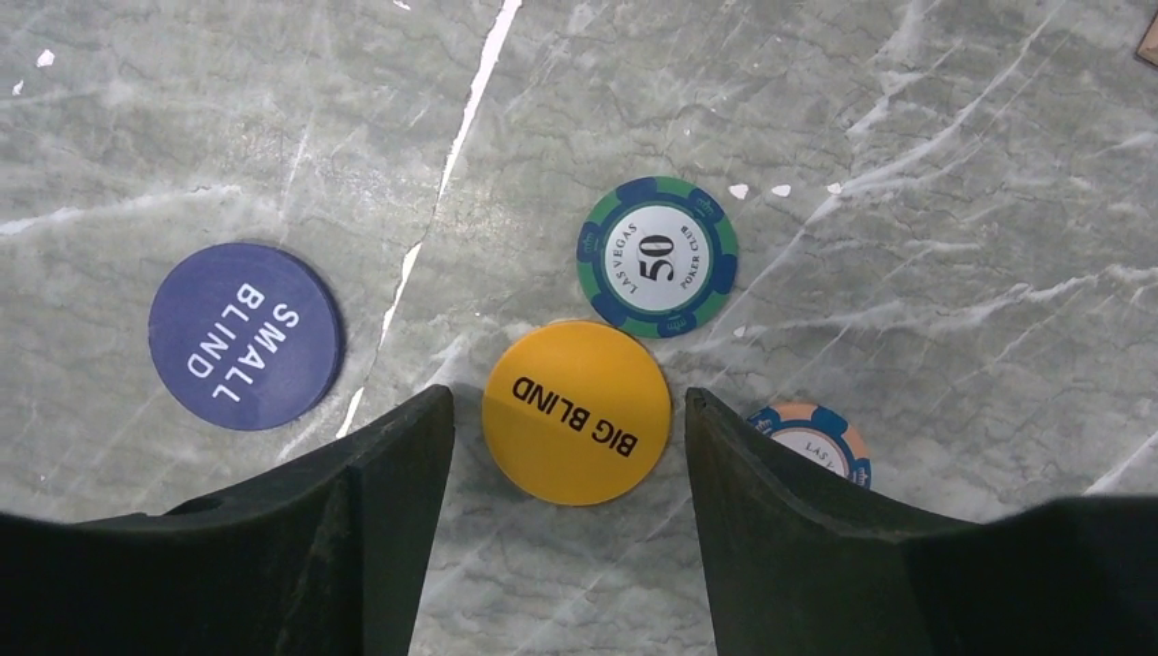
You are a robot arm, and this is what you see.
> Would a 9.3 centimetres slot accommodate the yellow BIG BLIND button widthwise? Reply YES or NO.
YES
